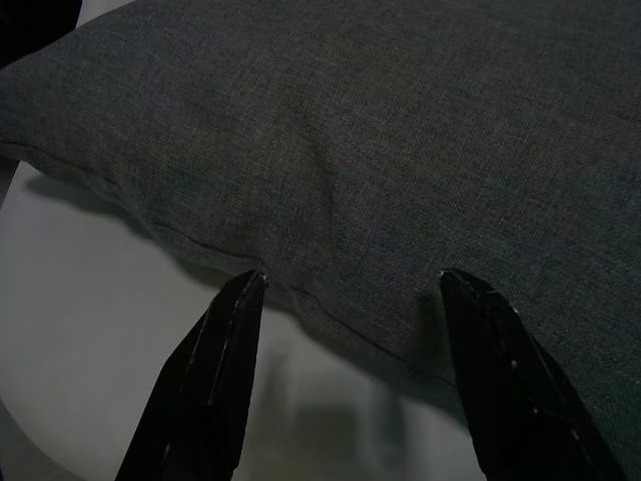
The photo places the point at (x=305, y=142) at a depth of 15 cm.
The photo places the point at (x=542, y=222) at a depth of 13 cm.
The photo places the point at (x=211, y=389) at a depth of 7 cm.
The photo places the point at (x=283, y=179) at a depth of 15 cm.
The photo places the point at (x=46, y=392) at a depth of 21 cm.
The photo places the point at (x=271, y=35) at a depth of 17 cm.
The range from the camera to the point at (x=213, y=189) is 16 cm.
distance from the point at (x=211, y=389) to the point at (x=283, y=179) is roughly 9 cm
